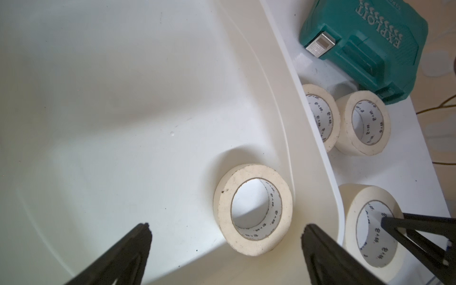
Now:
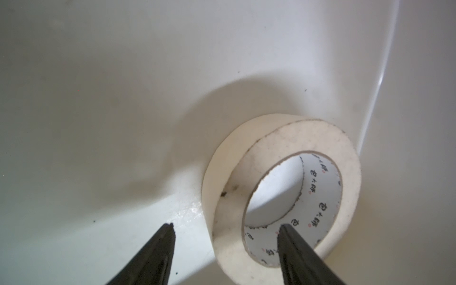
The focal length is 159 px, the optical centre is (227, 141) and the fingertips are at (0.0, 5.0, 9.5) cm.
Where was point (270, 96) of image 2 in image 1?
[245, 155]
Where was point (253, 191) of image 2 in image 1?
[235, 193]
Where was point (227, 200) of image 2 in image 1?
[224, 195]
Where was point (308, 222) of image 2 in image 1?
[270, 223]
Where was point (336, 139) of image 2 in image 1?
[272, 173]
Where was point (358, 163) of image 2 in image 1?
[287, 187]
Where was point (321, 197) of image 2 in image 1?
[275, 208]
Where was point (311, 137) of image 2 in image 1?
[259, 171]
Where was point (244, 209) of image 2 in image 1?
[231, 201]
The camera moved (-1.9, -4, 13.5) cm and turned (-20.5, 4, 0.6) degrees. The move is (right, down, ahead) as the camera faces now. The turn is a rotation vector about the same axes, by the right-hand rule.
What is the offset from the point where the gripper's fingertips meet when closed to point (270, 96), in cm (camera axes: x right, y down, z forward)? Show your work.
Match in image 1: (245, 155)
Lens distortion: small
With the camera's turn undone = (245, 155) rotated by (20.5, -4, -0.6) degrees = (234, 97)
Shift in x = 234 - 270 = -36 px
Pixels from centre = 234 - 227 = 7 px
Depth = (focal length * move right - pixels from centre * move ahead) / shift = (159 * (-1.9) - 7 * 13.5) / (-36) = (-302.1 - 94.5) / (-36) = -396.6 / (-36) = 11.0 cm
Right of the camera = (x - centre x) * depth / focal length = (270 - 227) * 11.0 / 159 = 3.0 cm
Down from the camera = (y - centre y) * depth / focal length = (96 - 141) * 11.0 / 159 = -3.1 cm
From the fingertips = (right, down, depth) - fingertips = (3.0, -3.1, 11.0) - (0.0, 5.0, 9.5) = (3.0, -8.1, 1.5) cm
Between the fingers? no
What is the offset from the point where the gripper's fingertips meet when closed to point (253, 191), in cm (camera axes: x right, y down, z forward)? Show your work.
Match in image 1: (235, 193)
Lens distortion: small, but non-square pixels can throw off triangulation
Estimated depth ≈ 8.7 cm
Right of the camera ≈ 1.5 cm
Down from the camera ≈ 2.6 cm
From the fingertips = (right, down, depth) - fingertips = (1.5, 2.6, 8.7) - (0.0, 5.0, 9.5) = (1.5, -2.4, -0.8) cm
Between the fingers? no
